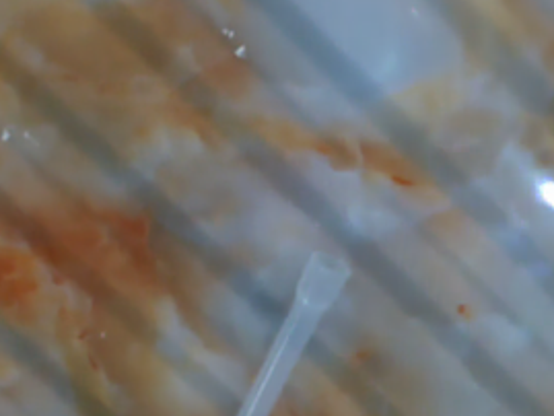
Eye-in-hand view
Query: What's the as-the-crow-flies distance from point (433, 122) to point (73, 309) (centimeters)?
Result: About 15.0 centimeters.
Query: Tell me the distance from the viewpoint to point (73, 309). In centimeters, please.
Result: 35.0 centimeters, roughly.
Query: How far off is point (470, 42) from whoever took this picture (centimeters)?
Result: Looks like 30.5 centimeters.
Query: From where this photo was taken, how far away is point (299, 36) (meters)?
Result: I'd say 0.312 meters.
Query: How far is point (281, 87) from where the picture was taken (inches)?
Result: Approximately 12.5 inches.
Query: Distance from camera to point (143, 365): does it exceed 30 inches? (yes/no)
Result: No
